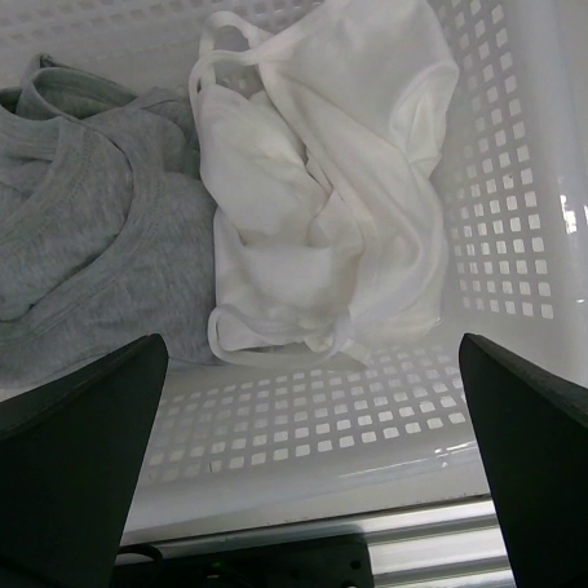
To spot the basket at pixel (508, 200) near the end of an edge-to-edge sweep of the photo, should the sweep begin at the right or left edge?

Left.

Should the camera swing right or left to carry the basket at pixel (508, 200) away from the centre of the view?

Left.

